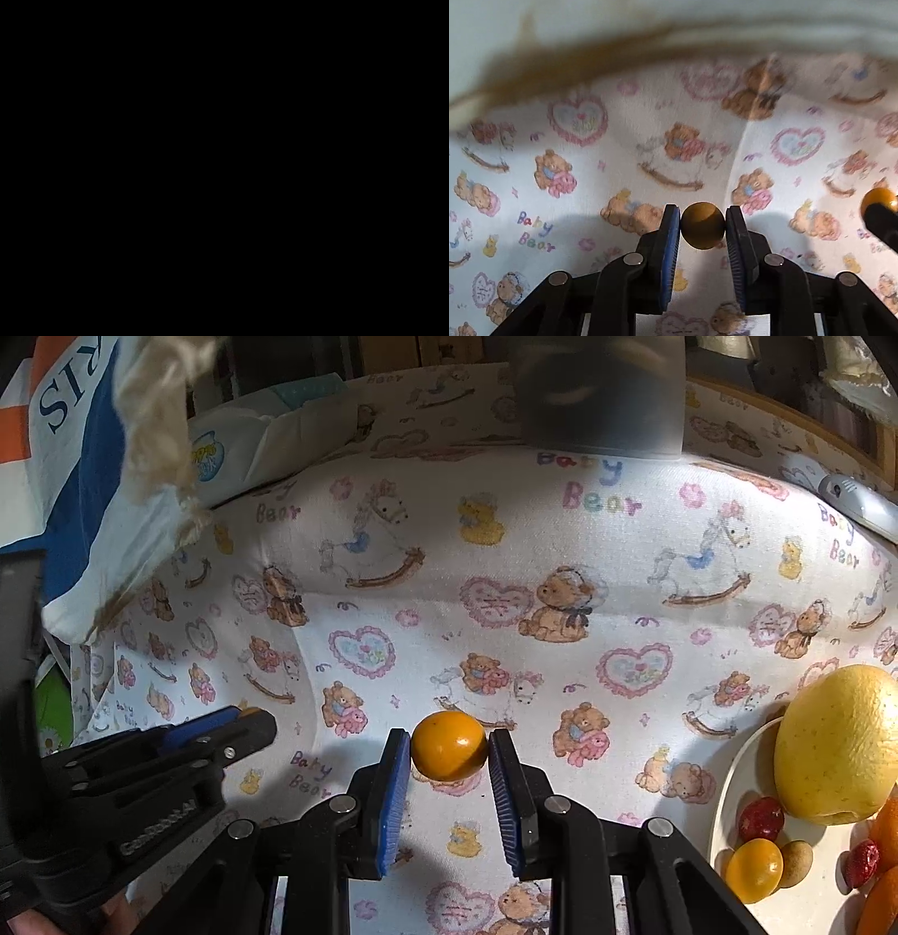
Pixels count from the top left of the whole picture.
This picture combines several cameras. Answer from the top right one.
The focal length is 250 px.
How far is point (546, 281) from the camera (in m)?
0.062
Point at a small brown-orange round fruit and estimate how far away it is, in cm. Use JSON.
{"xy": [703, 226], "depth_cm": 11.7}
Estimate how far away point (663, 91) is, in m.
0.121
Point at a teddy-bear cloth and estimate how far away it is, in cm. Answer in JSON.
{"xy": [579, 185], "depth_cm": 14.6}
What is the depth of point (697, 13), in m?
0.040
